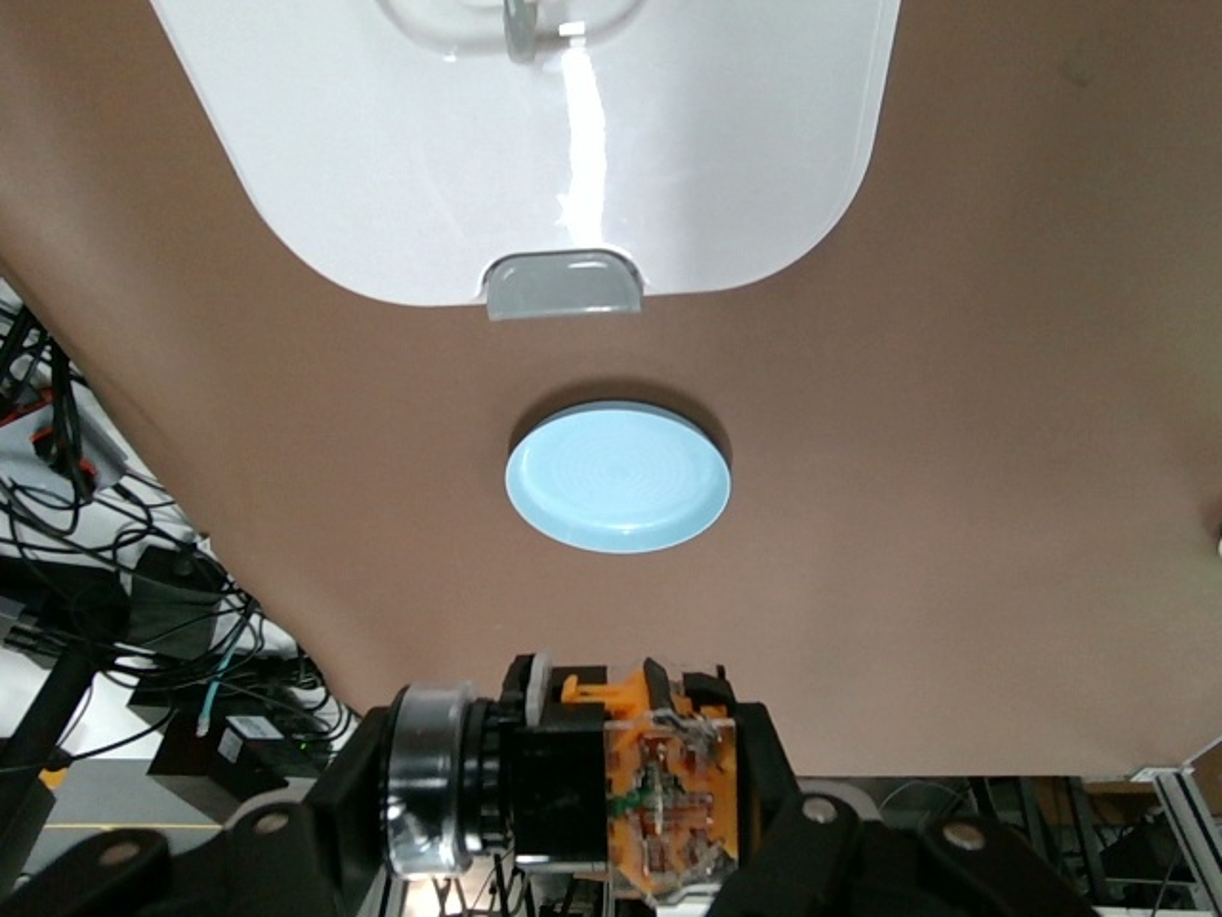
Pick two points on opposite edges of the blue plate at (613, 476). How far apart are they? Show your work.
Actual size ≈ 18.7 cm
Opposite edges: (506, 477), (730, 477)
Size in pixels = 730 - 506 = 224 px
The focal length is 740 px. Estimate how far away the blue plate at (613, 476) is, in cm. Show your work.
Depth = focal length * actual size / size in pixels = 740 * 18.7 / 224 = 61.8 cm
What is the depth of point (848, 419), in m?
0.573
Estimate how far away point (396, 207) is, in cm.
28.6
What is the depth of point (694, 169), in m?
0.270
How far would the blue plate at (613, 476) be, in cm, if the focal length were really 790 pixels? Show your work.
Depth = focal length * actual size / size in pixels = 790 * 18.7 / 224 = 66.0 cm
